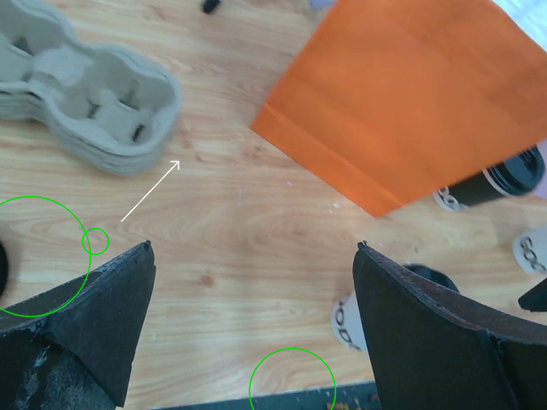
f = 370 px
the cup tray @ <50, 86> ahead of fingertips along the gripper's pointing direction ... 19.8 centimetres
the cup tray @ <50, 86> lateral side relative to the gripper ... left
